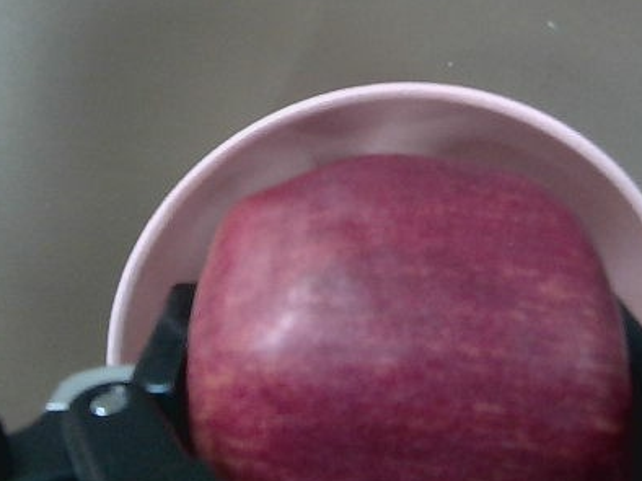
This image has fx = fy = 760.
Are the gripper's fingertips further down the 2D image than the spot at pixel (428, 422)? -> No.
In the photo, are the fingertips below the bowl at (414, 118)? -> Yes.
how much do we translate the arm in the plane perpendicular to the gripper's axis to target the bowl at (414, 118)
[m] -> Just 0.01 m to the right and 0.04 m up.
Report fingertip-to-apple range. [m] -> approx 0.05 m
